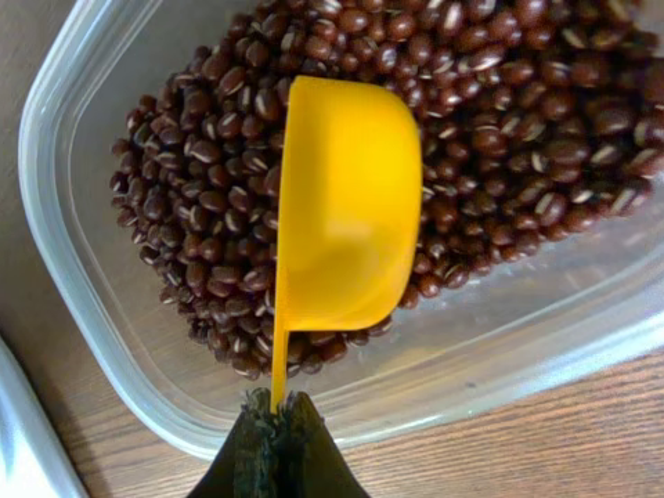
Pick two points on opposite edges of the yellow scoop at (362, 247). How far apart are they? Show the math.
Physical size ≈ 3.1 cm
Endpoints: (278, 243), (414, 251)
Size in the image = √((414 - 278)² + (251 - 243)²) = 136 px
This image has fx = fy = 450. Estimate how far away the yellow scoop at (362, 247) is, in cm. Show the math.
Distance = focal length × physical size / size in the image = 450 × 3.1 / 136 = 10.3 cm
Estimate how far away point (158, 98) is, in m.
0.132
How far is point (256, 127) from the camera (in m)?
0.119
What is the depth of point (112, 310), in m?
0.135
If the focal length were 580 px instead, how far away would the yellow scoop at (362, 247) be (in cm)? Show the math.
Distance = focal length × physical size / size in the image = 580 × 3.1 / 136 = 13.2 cm
